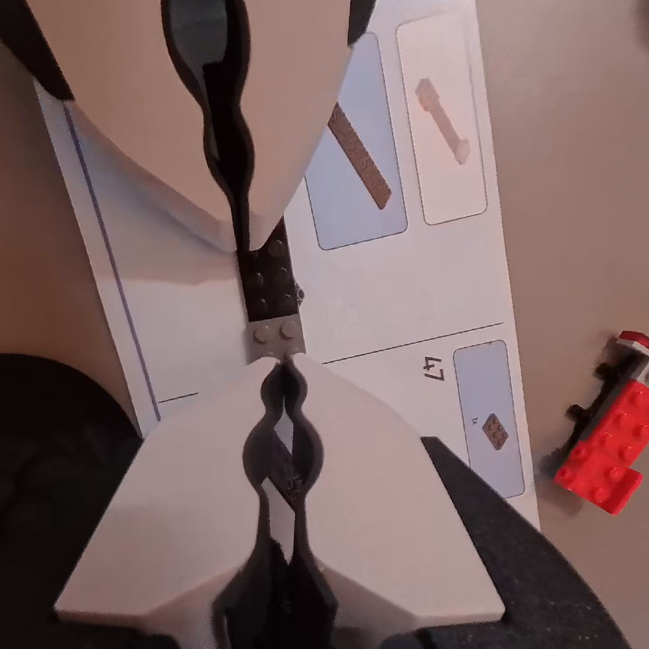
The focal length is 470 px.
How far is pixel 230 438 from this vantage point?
91mm

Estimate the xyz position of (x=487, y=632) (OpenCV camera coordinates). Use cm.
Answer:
(2.1, 4.1, 5.9)

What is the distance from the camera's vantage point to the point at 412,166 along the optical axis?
155 millimetres

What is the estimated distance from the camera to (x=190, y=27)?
14.5cm

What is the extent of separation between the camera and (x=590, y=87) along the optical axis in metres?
0.160

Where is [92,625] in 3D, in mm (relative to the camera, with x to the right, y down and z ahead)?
(-31, 40, 55)

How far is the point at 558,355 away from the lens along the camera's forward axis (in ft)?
0.535

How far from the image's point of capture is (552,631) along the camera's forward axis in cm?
6.0

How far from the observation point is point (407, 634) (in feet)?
0.191

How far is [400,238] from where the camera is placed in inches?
6.11

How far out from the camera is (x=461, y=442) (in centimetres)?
16.1

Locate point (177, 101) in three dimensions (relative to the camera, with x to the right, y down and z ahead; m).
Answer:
(-0.031, -0.044, 0.103)

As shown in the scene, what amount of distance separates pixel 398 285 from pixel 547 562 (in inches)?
3.87
